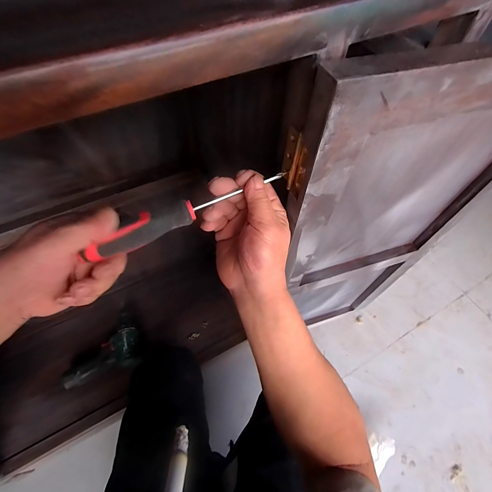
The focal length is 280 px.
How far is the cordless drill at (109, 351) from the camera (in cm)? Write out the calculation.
Edges: (134, 317), (65, 389)
Physical span ≈ 27.4 cm
Span in pixels = √((134 − 65)² + (389 − 317)²) = 100 px
Distance = focal length × physical span ÷ span in pixels = 280 × 27.4 ÷ 100 = 76.7 cm
